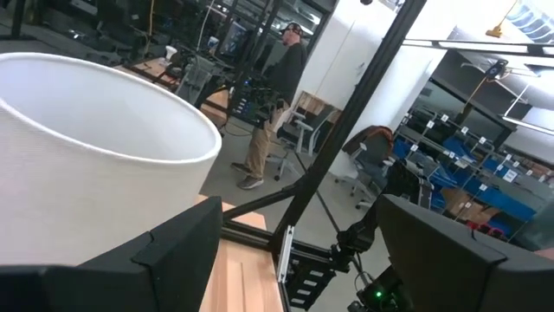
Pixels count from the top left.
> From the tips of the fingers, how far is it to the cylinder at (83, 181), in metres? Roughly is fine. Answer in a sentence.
From the end effector fingertips to the cylinder at (83, 181) it is 0.13 metres.
